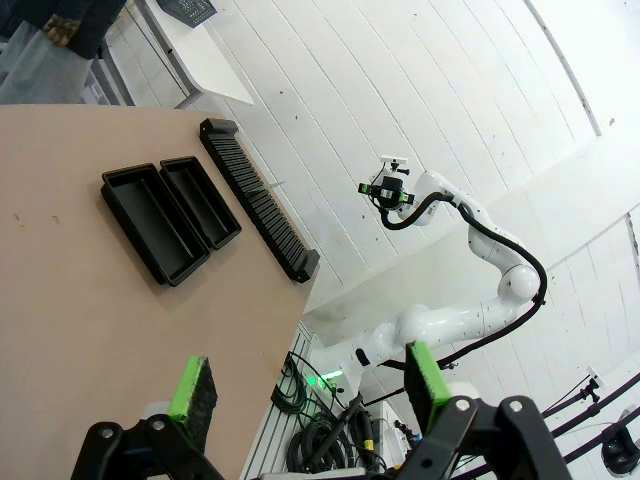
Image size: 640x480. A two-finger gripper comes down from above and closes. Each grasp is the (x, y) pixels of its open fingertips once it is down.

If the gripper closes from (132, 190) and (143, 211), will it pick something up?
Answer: No

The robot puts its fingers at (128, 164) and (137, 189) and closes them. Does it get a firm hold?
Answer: Yes

